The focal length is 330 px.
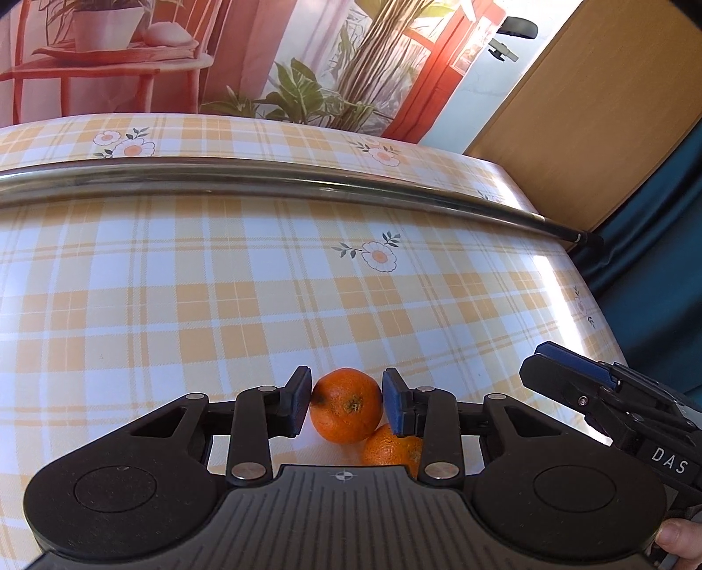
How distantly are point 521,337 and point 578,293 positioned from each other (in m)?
0.216

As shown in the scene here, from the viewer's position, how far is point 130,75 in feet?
1.297

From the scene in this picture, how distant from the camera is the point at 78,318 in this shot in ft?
0.455

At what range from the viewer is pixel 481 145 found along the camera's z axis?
22.49 inches

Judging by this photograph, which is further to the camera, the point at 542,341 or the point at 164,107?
the point at 164,107

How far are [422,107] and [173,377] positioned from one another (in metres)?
0.705

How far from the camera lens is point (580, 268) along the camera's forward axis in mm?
599

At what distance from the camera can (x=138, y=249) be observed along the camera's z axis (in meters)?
0.176

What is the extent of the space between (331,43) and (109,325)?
588 mm

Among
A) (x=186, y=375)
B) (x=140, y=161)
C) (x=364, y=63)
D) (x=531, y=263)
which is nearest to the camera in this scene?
(x=186, y=375)

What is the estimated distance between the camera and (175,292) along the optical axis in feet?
0.572

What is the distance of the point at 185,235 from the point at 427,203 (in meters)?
0.218

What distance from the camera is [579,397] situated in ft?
0.398

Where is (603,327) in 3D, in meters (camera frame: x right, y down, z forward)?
(0.399, 0.048, 0.389)

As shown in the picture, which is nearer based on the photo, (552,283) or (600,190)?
(552,283)

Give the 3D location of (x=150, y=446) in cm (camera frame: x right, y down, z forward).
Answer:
(-4.6, 3.5, 6.2)

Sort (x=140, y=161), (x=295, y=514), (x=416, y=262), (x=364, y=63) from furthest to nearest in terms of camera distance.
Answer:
(x=364, y=63)
(x=416, y=262)
(x=140, y=161)
(x=295, y=514)

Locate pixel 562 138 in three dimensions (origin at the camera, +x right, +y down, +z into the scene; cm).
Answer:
(41.2, -29.8, 46.6)

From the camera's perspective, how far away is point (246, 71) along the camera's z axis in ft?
1.603

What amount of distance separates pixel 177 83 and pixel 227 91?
10.2cm

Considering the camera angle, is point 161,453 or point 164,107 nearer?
point 161,453

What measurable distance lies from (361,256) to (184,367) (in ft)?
0.498

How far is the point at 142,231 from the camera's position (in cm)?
18.3
